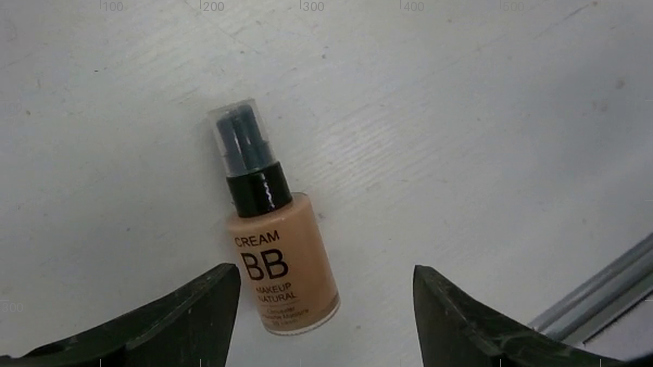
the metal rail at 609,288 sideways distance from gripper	right: 18.6cm
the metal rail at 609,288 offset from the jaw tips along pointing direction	6.8cm
